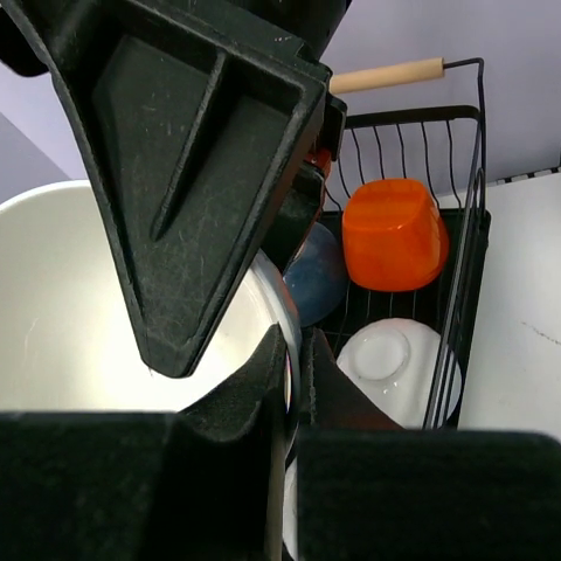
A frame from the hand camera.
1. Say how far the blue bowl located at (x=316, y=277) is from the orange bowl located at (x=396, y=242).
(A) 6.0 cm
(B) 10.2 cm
B
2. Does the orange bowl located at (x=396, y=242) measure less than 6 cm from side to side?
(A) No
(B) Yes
A
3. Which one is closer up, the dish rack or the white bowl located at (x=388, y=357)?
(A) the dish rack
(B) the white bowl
B
